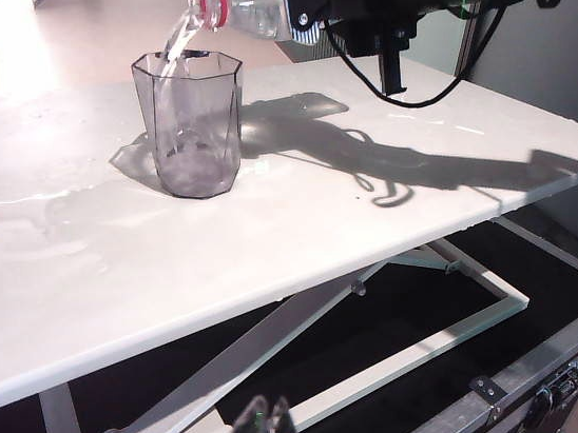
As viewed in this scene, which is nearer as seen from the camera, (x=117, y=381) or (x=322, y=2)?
(x=322, y=2)

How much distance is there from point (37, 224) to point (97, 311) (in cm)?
11.9

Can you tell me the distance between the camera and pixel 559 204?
1278 mm

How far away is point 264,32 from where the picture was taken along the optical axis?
390mm

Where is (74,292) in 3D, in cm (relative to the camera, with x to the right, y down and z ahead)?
(-13.7, 4.9, 31.6)

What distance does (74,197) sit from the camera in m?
0.41

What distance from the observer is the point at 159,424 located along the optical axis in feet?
1.63

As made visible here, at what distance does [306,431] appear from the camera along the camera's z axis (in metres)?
0.51

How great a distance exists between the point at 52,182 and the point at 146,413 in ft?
0.83

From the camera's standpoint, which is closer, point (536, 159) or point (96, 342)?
point (96, 342)

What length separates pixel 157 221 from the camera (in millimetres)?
388

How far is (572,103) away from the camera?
115.7 cm

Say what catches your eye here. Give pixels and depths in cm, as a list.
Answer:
- mug (193,141): 38.6 cm

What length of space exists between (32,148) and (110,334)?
28.7 cm

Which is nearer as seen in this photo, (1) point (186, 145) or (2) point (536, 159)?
(1) point (186, 145)

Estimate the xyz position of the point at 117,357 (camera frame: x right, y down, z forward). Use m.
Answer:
(-0.098, 0.081, 0.280)

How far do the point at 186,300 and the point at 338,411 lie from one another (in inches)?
11.79

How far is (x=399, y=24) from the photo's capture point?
1.270 ft
